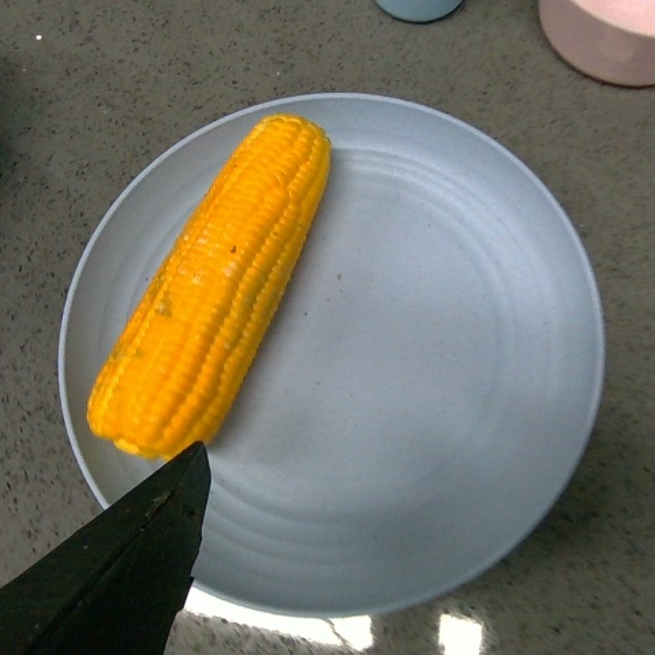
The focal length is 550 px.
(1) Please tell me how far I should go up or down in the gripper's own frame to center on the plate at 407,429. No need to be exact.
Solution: Down by 8 cm.
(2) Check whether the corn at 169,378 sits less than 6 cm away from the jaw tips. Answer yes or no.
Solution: No.
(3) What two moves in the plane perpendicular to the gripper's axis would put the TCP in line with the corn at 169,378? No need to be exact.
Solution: Left by 8 cm and down by 4 cm.
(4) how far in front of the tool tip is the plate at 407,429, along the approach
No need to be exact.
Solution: ~11 cm.
